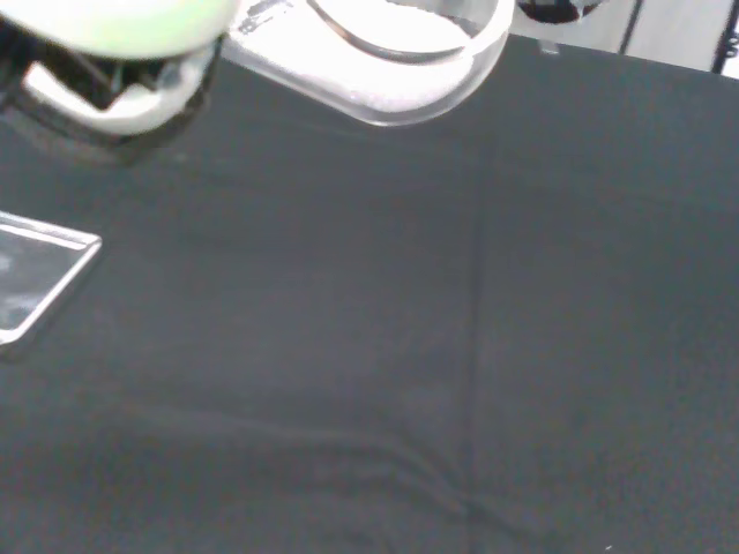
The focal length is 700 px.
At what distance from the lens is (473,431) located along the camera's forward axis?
36.6 centimetres

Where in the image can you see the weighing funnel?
[404,59]

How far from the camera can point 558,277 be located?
1.564ft

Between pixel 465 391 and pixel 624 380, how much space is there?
9.8 centimetres

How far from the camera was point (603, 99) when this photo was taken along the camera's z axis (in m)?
0.710

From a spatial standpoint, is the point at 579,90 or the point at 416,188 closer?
the point at 416,188

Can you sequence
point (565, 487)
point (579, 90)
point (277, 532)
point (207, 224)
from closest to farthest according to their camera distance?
1. point (277, 532)
2. point (565, 487)
3. point (207, 224)
4. point (579, 90)

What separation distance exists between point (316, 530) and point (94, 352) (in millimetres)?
151

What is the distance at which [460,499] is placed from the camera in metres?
0.334

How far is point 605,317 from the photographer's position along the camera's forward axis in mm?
452

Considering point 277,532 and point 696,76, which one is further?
point 696,76

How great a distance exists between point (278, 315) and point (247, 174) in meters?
0.148

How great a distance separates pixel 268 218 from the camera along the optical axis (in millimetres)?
477

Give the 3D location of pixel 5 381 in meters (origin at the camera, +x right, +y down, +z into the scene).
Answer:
(-0.178, 0.050, 0.346)

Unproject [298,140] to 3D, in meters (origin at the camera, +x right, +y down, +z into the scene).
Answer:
(-0.059, -0.110, 0.563)

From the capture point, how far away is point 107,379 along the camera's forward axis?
35.6cm

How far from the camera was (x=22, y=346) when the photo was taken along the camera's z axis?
1.192 feet

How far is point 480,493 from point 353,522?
0.064 metres
